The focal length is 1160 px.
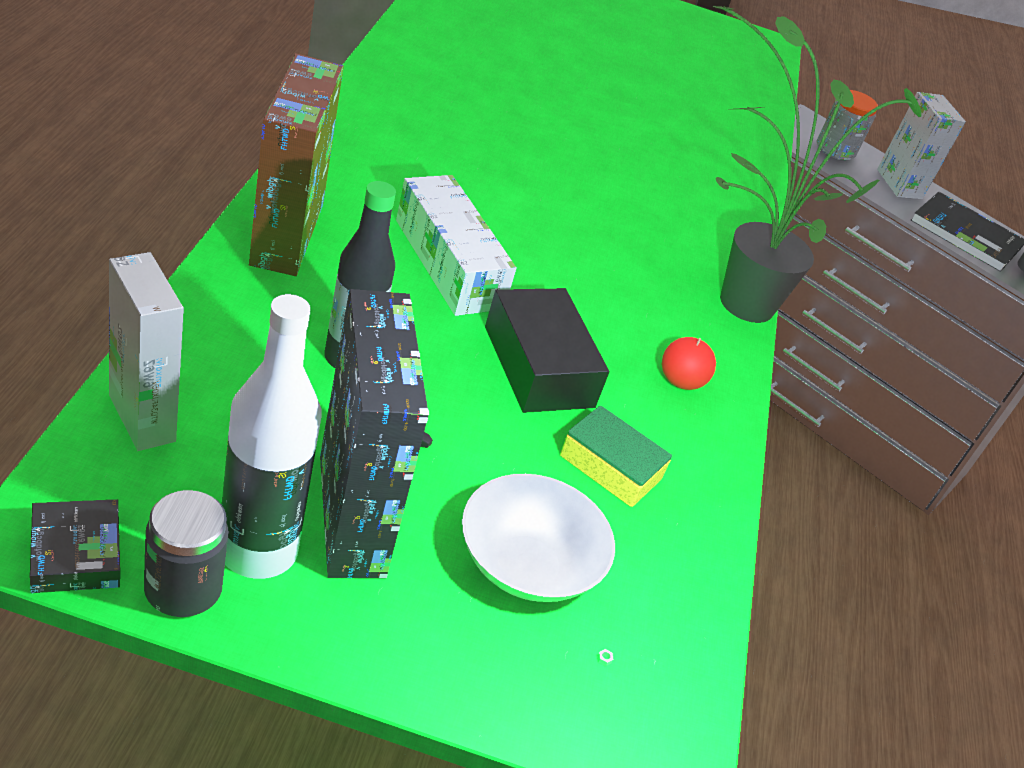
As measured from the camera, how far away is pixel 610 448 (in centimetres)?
126.5

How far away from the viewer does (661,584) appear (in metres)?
1.194

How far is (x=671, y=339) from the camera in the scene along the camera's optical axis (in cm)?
150.0

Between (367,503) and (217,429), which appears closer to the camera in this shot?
(367,503)

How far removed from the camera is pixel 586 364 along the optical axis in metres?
1.327

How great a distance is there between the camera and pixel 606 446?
49.83 inches

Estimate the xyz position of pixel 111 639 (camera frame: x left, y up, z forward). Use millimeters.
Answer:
(353, -225, 1024)

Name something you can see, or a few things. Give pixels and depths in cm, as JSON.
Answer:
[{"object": "jar", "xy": [185, 553], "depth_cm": 97.4}]

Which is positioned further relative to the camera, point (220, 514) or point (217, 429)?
point (217, 429)

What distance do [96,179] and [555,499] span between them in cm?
185.4

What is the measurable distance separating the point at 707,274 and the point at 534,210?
0.260 m

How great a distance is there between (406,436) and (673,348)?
0.516 m

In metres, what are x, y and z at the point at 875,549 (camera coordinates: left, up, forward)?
(-0.739, -0.336, 2.360)

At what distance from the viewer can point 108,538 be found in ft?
3.435

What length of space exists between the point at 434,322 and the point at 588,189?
426 mm

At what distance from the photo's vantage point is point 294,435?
96.7cm

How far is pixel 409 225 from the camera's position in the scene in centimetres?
151.3

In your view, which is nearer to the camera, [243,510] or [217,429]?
[243,510]
